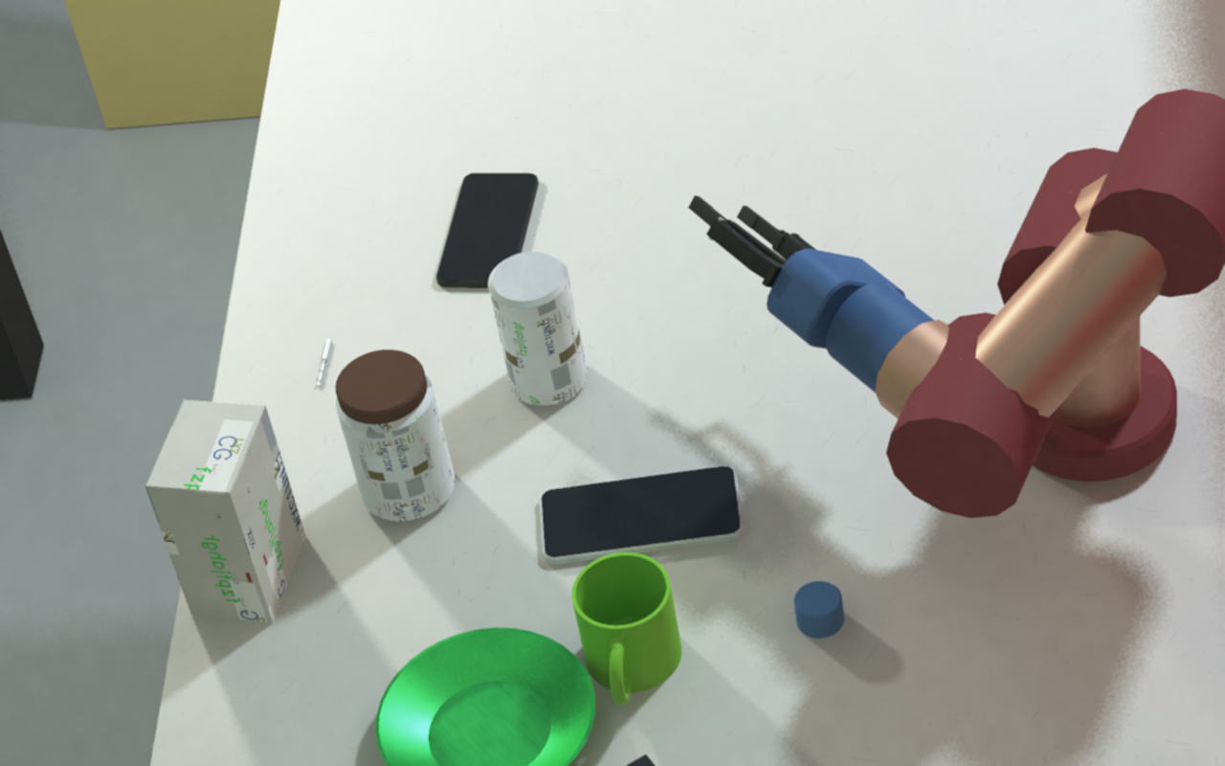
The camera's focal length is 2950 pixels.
1. Say whether the spot at pixel <453, 16> is located less than 6 metres from the camera that shot this. Return a boolean.
True
2. Say whether the box at <227, 510> is located less than 5 metres from the camera that shot this. Return a boolean.
True
3. Say whether the plate at <487, 703> is located less than 1 metre from the camera that shot this. Return a boolean.
False
4. Say whether the can at <538, 327> is located less than 1.8 metres from the camera that shot this. Return a boolean.
False
5. Say whether the spot at pixel <644, 758> is located less than 1.3 metres from the camera that shot this. Return a boolean.
False
6. Say whether the spot at pixel <279, 122> is located less than 1.4 metres from the camera that shot this. Return a boolean.
False
